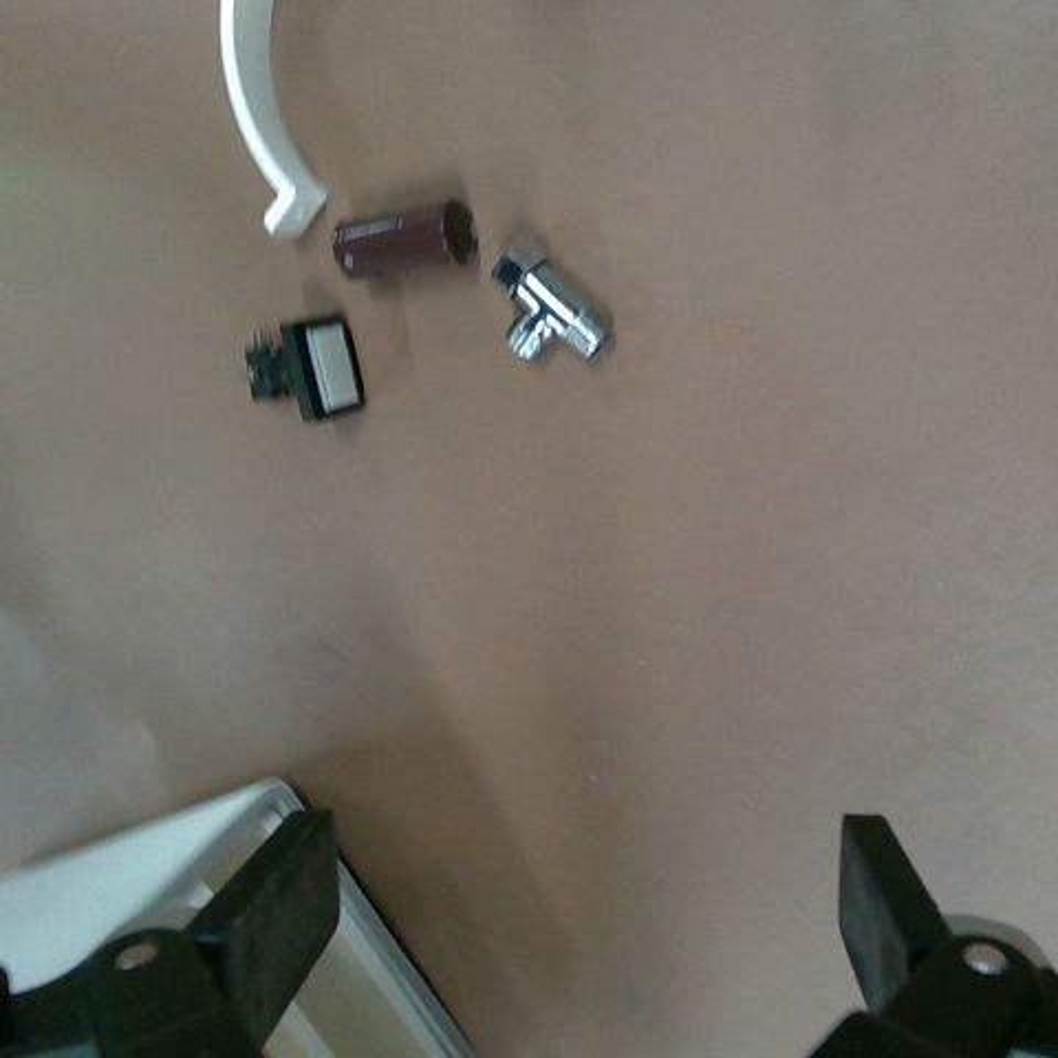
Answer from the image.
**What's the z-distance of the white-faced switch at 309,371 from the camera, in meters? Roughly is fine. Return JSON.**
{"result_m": 0.42}

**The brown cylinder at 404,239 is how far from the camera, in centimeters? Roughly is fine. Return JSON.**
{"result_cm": 39}

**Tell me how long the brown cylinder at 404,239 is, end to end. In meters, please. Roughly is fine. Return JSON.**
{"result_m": 0.07}

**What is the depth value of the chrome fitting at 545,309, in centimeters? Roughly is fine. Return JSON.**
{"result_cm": 38}

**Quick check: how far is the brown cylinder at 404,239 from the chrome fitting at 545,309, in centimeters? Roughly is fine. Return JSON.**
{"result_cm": 7}

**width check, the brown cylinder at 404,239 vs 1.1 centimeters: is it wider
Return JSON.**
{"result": true}

